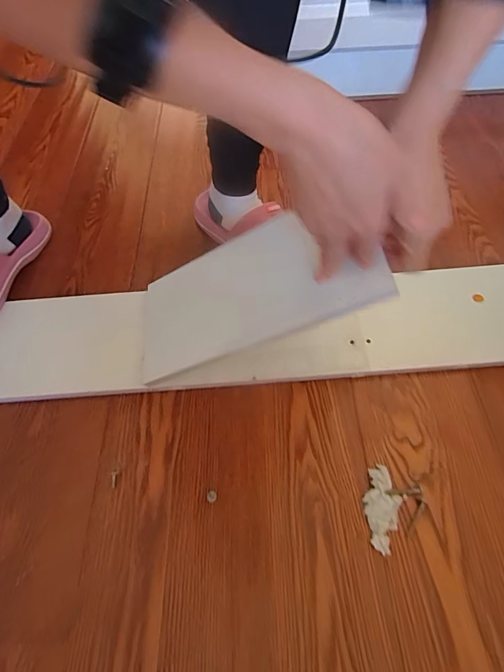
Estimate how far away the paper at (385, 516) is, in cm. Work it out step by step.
Endpoints: (387, 468), (371, 545)
Physical span ≈ 8.0 cm
Apparent span = √((387 - 371)² + (545 - 468)²) = 79 px
Focal length ≈ 380 px
Distance = focal length × physical span / apparent span = 380 × 8.0 / 79 = 38.5 cm
